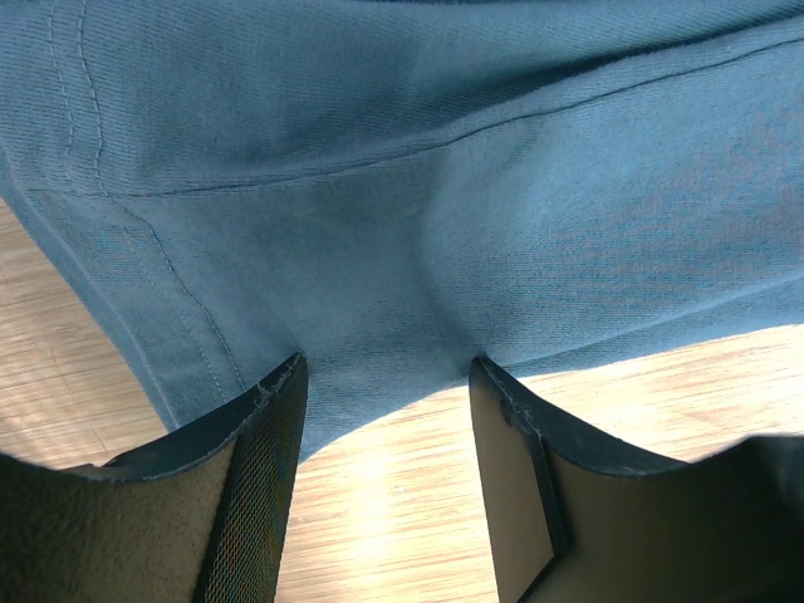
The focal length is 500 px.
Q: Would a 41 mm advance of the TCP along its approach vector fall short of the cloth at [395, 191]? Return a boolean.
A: False
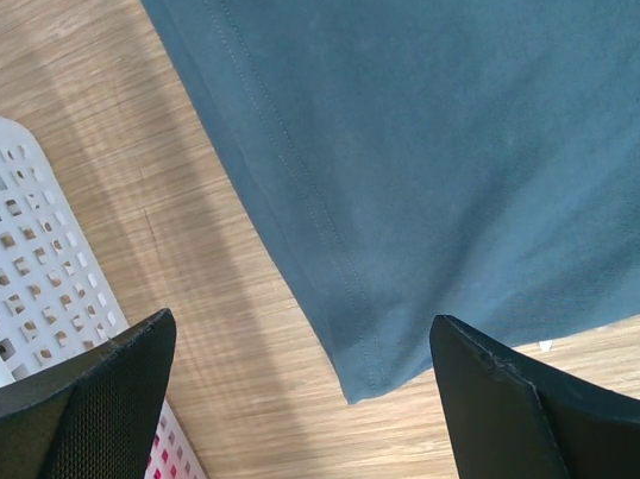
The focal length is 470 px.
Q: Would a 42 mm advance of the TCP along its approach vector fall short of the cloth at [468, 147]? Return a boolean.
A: True
